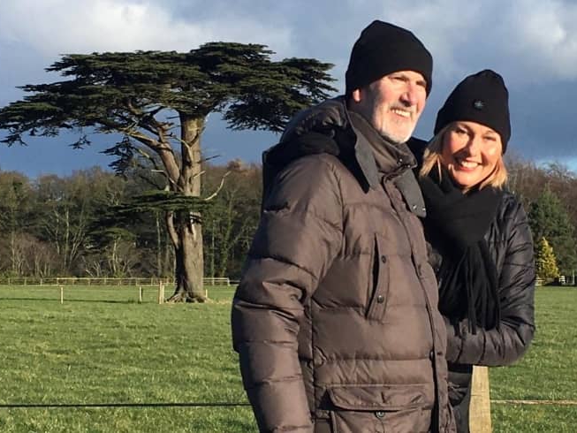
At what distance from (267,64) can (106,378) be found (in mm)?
20053

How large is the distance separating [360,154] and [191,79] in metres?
28.0

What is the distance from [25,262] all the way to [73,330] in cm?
4379

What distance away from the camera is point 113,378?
11.0 meters

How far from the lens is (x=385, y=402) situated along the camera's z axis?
2192mm

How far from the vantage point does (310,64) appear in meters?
30.0

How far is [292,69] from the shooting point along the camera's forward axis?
2952cm

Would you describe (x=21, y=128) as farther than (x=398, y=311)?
Yes

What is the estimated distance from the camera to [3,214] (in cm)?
5870

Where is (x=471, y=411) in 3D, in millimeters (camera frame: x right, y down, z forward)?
(770, 820, 3785)

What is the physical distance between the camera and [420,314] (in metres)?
2.30

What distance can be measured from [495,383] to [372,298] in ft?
30.0

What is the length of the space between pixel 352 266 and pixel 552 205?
66128 mm

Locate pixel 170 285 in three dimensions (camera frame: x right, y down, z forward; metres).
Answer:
(-7.16, 4.20, 54.71)

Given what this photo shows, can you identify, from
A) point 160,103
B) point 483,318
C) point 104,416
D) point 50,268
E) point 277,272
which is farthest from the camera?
point 50,268

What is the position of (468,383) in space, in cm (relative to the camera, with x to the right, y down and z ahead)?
(57, 53, 283)

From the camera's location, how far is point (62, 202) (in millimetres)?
60086

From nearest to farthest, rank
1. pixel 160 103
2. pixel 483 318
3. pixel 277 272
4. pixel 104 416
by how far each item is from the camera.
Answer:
pixel 277 272 < pixel 483 318 < pixel 104 416 < pixel 160 103

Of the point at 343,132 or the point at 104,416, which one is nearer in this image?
the point at 343,132

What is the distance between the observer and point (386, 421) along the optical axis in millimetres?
2190

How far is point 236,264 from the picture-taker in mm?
59968

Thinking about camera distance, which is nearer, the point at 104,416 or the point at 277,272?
the point at 277,272

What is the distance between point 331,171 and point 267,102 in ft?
90.0
